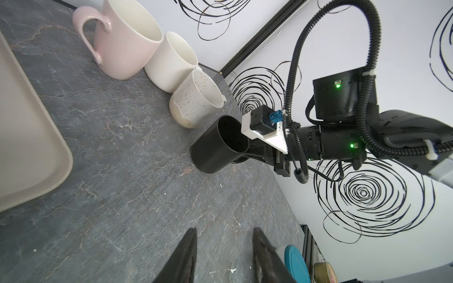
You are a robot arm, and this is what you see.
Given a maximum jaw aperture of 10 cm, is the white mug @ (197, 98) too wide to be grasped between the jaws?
No
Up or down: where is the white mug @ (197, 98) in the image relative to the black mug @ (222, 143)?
Up
